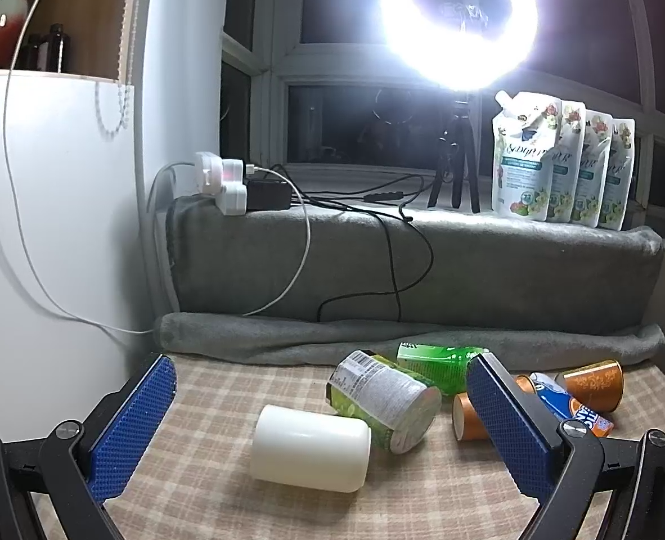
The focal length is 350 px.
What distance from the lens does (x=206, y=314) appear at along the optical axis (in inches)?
18.51

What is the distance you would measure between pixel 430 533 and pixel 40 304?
45.1cm

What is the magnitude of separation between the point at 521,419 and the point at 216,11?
0.839 meters

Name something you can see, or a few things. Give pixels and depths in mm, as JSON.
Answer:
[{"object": "checked cloth", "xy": [385, 529], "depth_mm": 233}, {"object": "green can-like cup", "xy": [441, 363], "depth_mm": 385}, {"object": "green-labelled cup", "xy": [385, 402], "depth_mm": 300}, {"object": "plain white cup", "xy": [309, 450], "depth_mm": 255}, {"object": "padded ledge", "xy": [413, 264], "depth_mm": 449}]

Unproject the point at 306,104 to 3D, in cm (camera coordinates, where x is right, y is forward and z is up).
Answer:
(-8.8, 112.8, 58.6)

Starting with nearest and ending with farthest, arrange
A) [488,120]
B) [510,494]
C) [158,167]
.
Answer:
[510,494]
[158,167]
[488,120]

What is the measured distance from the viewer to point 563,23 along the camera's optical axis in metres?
0.880

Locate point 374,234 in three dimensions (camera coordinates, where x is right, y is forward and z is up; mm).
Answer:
(54, 442, 45)

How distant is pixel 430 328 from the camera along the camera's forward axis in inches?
18.50

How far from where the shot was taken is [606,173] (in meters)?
0.470

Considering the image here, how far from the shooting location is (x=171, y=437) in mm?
314

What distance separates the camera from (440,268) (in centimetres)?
44.7

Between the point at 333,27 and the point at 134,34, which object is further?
the point at 333,27

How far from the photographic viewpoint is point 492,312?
0.463 meters

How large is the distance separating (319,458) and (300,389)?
16.4 centimetres

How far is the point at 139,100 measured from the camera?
411 mm

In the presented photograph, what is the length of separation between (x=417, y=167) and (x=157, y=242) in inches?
38.42

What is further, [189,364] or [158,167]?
[158,167]
